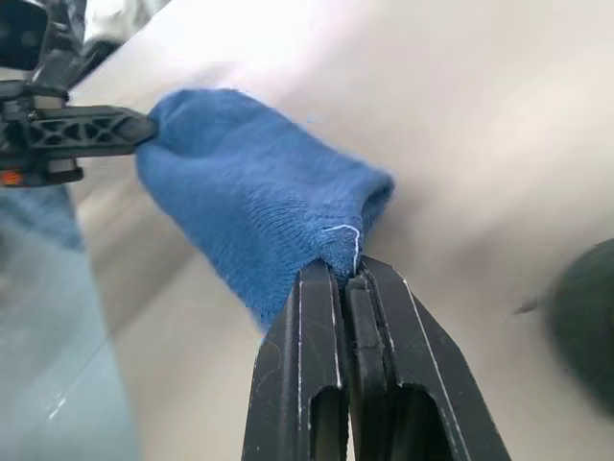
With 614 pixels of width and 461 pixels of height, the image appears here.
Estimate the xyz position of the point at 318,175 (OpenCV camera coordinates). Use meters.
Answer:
(0.007, -0.021, 0.148)

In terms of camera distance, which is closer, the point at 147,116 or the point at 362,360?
the point at 362,360

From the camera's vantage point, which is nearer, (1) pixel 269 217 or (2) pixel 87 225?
(1) pixel 269 217

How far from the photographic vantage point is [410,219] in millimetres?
189

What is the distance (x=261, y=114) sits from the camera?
0.679ft

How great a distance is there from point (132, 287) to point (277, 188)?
0.591 ft

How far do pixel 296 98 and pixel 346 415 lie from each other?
0.261m

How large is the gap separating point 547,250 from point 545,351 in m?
0.042

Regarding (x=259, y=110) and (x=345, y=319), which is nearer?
(x=345, y=319)

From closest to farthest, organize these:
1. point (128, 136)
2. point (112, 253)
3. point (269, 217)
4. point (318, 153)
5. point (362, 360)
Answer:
point (362, 360) < point (269, 217) < point (318, 153) < point (128, 136) < point (112, 253)

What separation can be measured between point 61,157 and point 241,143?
11.6 centimetres

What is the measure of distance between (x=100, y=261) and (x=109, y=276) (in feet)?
0.077

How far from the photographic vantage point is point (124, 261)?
28.2 centimetres

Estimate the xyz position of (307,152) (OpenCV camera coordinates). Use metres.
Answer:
(0.003, -0.036, 0.175)

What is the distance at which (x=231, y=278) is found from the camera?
14.0cm

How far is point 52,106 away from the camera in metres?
0.225

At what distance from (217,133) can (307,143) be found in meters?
0.053

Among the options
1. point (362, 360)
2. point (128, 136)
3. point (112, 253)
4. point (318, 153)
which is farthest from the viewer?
point (112, 253)

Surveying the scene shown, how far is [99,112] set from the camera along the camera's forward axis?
221 millimetres

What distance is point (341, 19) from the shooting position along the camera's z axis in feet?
1.029

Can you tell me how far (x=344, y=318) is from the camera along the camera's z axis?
0.071 m

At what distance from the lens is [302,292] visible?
71 millimetres

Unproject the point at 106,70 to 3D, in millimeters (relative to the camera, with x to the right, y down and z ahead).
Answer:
(-295, -241, 565)
